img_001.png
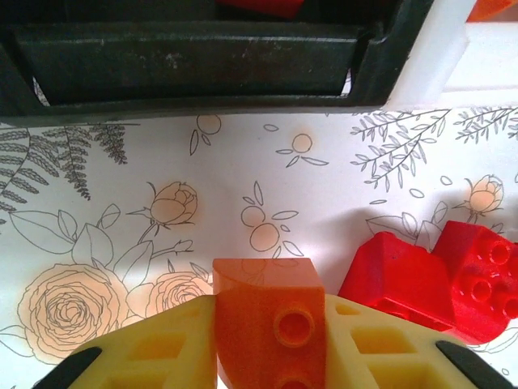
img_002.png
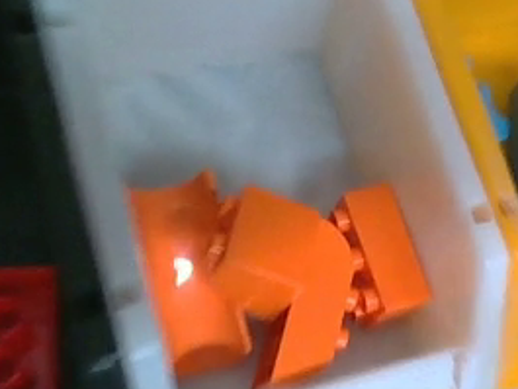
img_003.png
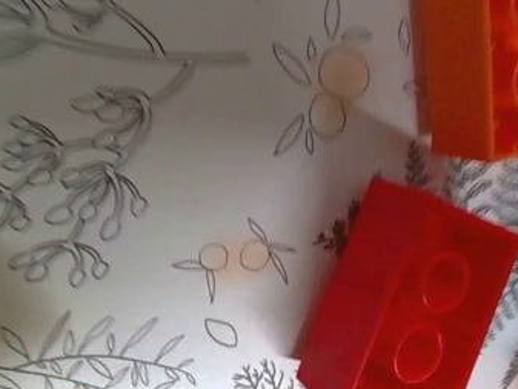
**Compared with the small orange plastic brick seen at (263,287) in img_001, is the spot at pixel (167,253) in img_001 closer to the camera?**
no

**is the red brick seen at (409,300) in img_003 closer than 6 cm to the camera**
no

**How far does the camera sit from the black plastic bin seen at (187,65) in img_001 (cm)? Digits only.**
8.7

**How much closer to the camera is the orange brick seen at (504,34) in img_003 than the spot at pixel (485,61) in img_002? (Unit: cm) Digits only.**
23.7

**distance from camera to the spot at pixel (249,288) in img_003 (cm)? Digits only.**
12.9

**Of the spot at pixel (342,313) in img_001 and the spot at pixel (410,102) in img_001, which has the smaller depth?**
spot at pixel (342,313) in img_001

